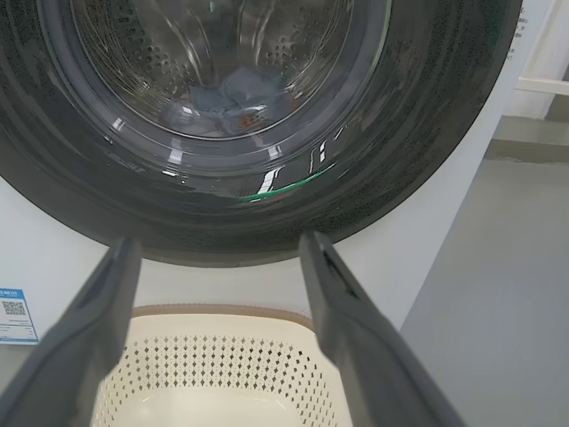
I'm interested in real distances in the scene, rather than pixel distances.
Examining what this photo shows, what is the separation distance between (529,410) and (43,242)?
66.7cm

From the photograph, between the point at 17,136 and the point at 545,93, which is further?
the point at 545,93

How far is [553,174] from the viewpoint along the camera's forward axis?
128.1cm

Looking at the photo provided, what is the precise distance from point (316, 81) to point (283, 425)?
1.342ft

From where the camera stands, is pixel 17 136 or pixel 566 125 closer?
pixel 17 136

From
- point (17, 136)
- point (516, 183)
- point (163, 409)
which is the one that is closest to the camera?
point (17, 136)

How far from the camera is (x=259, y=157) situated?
0.406m

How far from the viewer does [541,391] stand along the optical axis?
636 mm

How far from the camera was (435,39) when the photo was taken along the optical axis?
0.320 m

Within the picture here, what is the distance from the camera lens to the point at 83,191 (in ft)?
1.153

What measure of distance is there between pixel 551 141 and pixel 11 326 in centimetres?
148.8

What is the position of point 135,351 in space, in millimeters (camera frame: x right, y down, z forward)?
(-176, 164, 469)

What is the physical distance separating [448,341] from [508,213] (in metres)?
0.522

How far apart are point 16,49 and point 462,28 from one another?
1.169 ft

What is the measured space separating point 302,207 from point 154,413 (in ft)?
1.055

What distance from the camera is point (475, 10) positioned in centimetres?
30.4

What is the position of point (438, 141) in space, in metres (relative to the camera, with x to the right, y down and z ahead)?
(0.135, -0.064, 0.369)

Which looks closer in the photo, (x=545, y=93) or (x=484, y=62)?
(x=484, y=62)

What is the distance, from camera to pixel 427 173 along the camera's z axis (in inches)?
15.25

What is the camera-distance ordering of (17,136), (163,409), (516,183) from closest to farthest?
(17,136) → (163,409) → (516,183)

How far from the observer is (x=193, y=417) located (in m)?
0.499

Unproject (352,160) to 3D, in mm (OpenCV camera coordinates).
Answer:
(62, -49, 381)

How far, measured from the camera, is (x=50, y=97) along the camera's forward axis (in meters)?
0.322
